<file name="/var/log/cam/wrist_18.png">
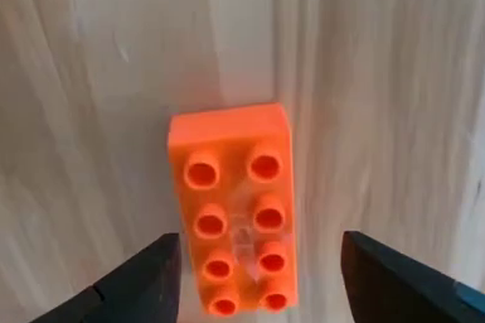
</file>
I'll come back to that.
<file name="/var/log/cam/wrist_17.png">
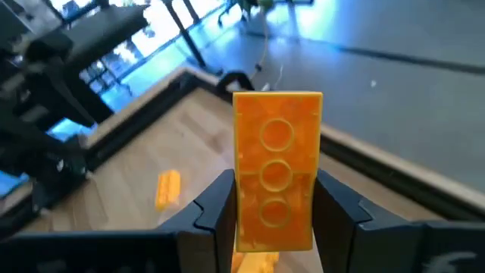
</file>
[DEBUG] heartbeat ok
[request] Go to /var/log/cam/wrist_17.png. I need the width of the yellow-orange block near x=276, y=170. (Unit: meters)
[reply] 0.03 meters
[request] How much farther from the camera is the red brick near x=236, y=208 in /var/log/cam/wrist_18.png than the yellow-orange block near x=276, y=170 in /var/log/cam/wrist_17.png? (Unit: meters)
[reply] 0.02 meters
